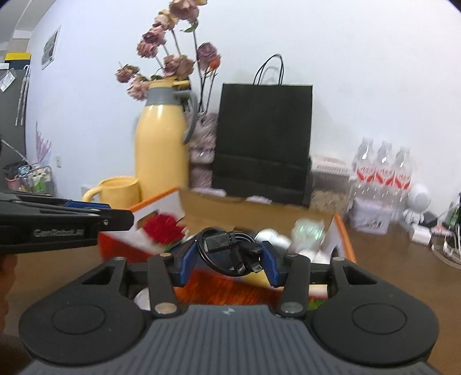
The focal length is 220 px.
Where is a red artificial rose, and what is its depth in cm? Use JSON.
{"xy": [163, 228], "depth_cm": 27.2}
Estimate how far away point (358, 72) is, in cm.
46.8
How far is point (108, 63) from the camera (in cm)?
81.2
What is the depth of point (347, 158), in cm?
55.3
